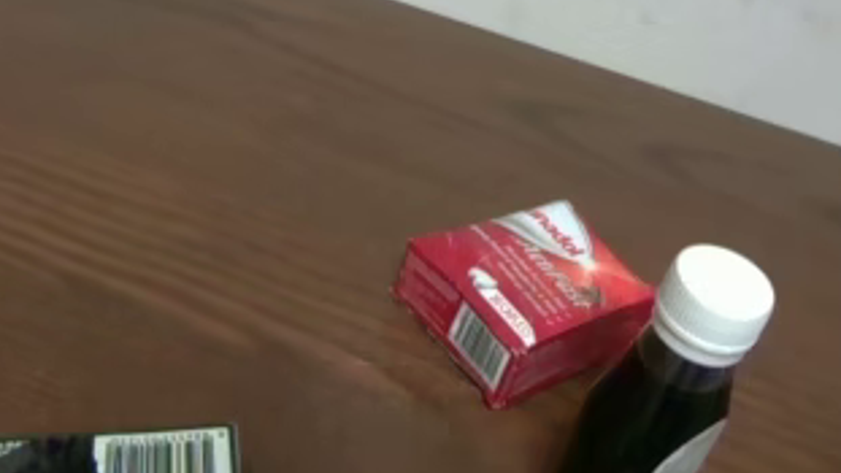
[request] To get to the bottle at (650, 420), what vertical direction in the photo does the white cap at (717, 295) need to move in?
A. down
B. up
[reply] A.
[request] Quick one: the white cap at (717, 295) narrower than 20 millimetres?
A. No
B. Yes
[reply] A.
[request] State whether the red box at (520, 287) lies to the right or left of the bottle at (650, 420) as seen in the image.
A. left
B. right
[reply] A.
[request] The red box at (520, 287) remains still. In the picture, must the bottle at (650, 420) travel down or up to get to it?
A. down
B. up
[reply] B.
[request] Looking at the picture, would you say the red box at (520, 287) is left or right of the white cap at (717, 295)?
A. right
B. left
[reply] B.
